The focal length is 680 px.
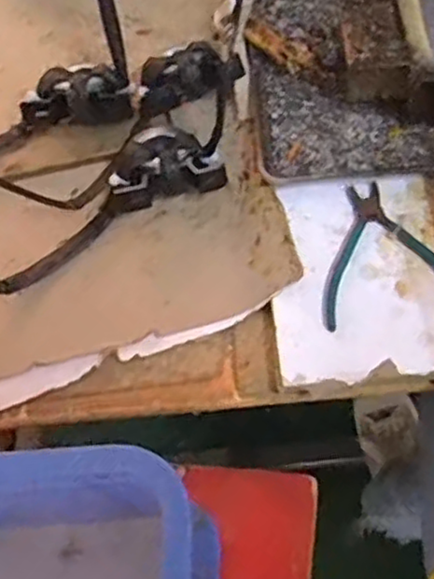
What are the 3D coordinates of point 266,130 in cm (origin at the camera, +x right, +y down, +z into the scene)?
(5.0, -16.3, 67.6)

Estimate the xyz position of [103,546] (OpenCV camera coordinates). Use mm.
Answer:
(-87, 204, 603)

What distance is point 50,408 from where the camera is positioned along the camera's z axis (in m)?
0.619

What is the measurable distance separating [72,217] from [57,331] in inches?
4.40

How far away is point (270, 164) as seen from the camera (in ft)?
2.152

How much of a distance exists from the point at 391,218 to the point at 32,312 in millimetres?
345

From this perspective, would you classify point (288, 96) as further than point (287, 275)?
Yes

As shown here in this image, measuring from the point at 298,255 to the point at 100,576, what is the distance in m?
0.304

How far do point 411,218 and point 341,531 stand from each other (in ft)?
2.540

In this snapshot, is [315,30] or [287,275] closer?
[287,275]

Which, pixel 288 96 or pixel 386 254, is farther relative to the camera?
pixel 288 96

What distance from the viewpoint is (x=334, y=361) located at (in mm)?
570

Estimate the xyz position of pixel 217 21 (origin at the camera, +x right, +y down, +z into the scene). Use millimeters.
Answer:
(0, -287, 708)

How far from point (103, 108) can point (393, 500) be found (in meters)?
0.665

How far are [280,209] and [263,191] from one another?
0.031 m

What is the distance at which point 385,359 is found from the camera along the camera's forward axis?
56.6 cm

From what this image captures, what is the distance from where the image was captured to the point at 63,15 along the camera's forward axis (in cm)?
80.0

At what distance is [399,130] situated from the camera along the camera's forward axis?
661 millimetres

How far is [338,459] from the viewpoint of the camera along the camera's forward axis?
1.179 meters

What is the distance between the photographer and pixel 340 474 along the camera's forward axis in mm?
1251

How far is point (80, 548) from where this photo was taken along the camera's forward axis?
0.603 meters
